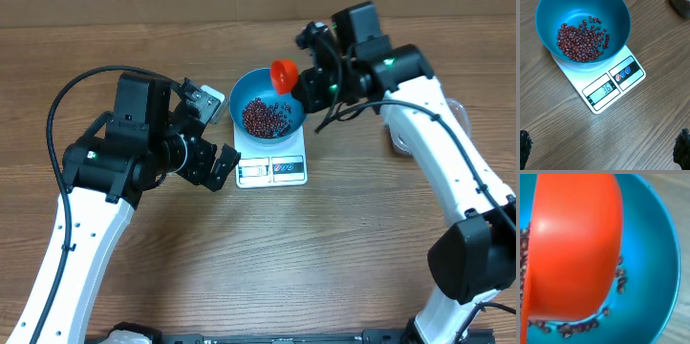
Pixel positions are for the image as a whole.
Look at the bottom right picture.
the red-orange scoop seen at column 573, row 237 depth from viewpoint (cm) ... 8.2
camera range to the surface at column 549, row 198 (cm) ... 8.2
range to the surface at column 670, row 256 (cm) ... 20.0
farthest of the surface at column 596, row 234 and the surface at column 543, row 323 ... surface at column 543, row 323
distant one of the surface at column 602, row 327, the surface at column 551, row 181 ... surface at column 602, row 327
